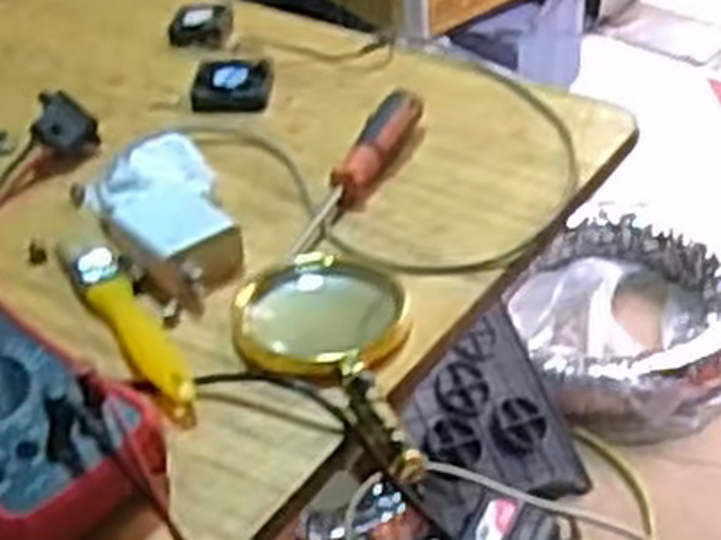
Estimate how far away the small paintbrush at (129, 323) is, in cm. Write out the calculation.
Opposite edges: (73, 248), (188, 422)
True span across the view ≈ 10.9 cm
Apparent span = sqrt((188 - 73)^2 + (422 - 248)^2) = 209 px
Focal length ≈ 1280 px
Distance = focal length * true span / apparent span = 1280 * 10.9 / 209 = 66.8 cm
